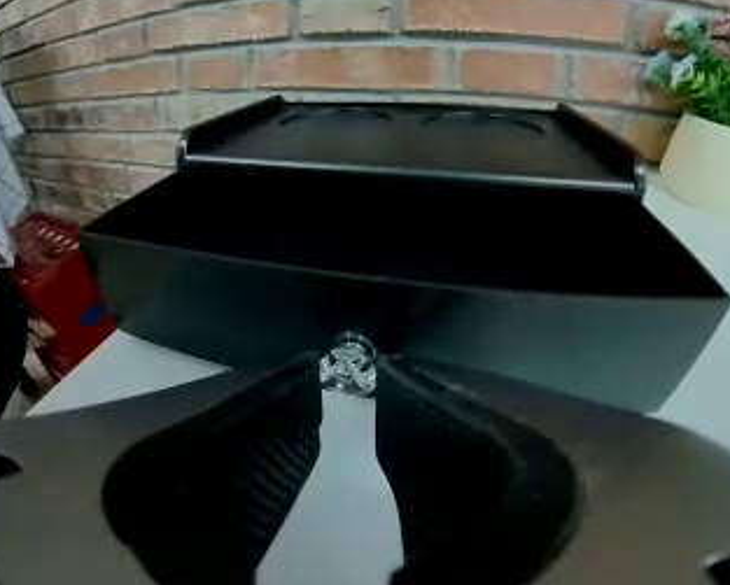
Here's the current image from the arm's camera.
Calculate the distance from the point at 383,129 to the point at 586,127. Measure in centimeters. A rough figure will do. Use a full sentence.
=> The point at 383,129 and the point at 586,127 sit about 13cm from each other.
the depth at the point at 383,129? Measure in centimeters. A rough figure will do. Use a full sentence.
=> From the viewpoint of this photo, the point at 383,129 is 20cm away.
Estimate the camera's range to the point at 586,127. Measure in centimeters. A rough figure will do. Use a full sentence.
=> Relative to the camera, the point at 586,127 sits at a depth of 18cm.
